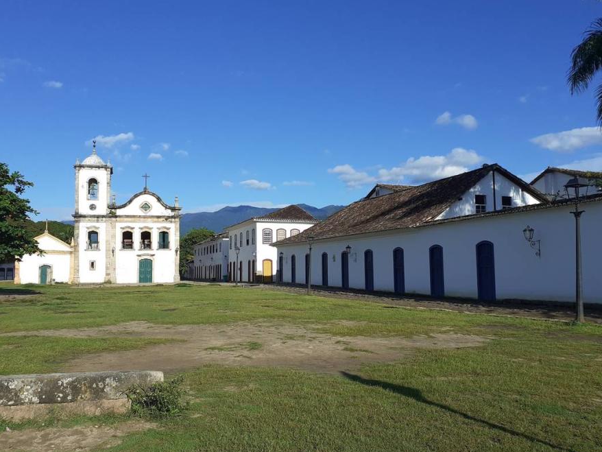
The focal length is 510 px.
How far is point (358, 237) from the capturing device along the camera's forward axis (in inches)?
1114

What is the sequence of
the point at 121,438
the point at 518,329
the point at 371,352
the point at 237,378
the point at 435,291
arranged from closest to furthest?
1. the point at 121,438
2. the point at 237,378
3. the point at 371,352
4. the point at 518,329
5. the point at 435,291

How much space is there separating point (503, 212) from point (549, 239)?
2.07 metres

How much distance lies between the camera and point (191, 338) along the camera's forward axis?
32.5 ft

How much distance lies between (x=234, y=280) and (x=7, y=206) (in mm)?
32402

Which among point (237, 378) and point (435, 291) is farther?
point (435, 291)

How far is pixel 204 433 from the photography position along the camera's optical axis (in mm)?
4193

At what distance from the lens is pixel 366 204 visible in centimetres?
3408

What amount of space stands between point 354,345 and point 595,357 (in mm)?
3673

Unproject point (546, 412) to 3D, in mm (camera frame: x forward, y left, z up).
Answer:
(4680, -2264, -1722)

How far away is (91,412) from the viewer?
15.5 feet

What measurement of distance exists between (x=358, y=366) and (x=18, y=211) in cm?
1895

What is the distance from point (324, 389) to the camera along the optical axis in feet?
18.1

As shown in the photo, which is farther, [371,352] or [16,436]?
[371,352]

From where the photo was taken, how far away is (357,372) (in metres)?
6.54

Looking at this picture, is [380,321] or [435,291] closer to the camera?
[380,321]

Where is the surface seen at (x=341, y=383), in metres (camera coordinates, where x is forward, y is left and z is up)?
(5.90, -0.47, -1.82)

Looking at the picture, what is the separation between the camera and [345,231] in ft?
96.9

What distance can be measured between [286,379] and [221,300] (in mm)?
14692

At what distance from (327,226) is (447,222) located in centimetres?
1456

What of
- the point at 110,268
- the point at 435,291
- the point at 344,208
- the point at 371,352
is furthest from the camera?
the point at 110,268

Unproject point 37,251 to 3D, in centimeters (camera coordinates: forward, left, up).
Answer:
(2160, 1113, -107)

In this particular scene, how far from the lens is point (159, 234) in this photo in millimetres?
46849
